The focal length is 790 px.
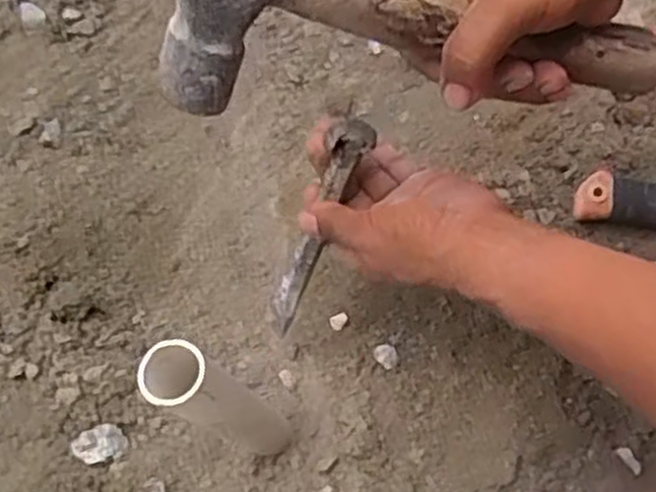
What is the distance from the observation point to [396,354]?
1.852 feet

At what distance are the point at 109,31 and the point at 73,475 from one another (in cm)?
41.4

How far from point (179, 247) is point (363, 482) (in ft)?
0.784

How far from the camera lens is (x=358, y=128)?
0.457m

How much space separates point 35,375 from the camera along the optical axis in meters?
0.558

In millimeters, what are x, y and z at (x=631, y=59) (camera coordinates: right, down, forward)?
(158, -97, 399)

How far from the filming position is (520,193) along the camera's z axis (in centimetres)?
59.6

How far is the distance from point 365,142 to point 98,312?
25.7cm

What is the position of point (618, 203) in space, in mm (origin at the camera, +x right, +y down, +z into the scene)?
(216, -31, 569)

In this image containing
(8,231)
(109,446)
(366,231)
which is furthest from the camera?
(8,231)

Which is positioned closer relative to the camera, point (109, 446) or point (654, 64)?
point (654, 64)

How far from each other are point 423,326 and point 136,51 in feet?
1.246

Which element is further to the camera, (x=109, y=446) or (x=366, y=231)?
(x=109, y=446)

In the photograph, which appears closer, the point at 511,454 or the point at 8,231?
the point at 511,454

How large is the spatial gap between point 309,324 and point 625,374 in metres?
0.304

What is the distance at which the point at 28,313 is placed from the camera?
573 mm

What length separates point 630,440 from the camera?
506 mm

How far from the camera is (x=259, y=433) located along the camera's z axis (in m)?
0.572

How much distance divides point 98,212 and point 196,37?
328 mm

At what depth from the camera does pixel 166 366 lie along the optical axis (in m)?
0.376

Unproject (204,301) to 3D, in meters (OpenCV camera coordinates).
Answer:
(-0.094, 0.043, 0.615)

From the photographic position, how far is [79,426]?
0.547m

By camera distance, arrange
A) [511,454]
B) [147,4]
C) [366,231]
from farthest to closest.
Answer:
1. [147,4]
2. [511,454]
3. [366,231]
